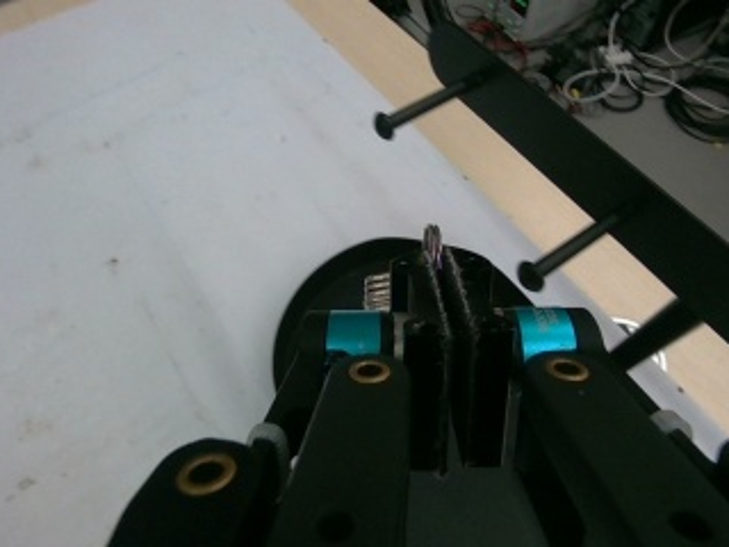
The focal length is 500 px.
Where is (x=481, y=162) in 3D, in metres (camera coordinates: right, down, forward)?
(0.093, -0.088, 0.389)

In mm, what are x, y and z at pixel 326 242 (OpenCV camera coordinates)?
(-26, -22, 355)

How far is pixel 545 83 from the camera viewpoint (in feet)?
4.381

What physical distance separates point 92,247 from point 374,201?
20.8 cm

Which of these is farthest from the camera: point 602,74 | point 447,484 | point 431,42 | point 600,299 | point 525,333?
point 602,74

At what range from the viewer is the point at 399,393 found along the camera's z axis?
0.067 metres

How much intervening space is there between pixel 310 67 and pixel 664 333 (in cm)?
37.5

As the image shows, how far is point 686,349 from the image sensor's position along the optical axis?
0.312 m

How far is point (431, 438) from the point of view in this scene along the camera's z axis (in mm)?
84

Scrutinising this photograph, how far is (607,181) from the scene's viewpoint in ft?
0.466

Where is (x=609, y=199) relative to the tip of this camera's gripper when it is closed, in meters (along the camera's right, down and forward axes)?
(0.059, -0.028, 0.032)

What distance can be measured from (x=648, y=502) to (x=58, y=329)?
0.370m

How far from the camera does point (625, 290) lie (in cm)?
34.1

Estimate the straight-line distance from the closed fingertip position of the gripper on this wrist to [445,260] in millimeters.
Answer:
11

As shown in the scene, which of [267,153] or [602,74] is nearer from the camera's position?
[267,153]

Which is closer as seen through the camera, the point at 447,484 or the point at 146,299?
the point at 447,484

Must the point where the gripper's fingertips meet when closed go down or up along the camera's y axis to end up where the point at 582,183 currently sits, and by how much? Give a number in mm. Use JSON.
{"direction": "up", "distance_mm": 34}

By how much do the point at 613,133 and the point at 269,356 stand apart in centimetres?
124.6

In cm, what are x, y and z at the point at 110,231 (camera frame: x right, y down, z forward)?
(-18.6, -3.1, 37.0)

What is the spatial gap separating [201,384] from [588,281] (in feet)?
0.885

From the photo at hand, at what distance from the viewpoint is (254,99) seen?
1.403 feet

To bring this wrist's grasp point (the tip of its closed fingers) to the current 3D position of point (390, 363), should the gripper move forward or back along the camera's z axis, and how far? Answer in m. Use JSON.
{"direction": "back", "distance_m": 0.038}

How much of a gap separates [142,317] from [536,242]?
0.278 meters

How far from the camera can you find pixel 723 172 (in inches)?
46.06

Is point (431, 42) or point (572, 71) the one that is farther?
point (572, 71)

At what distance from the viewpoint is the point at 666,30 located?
1332mm

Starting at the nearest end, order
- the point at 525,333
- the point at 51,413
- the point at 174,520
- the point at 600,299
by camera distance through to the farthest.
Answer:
the point at 174,520
the point at 525,333
the point at 51,413
the point at 600,299
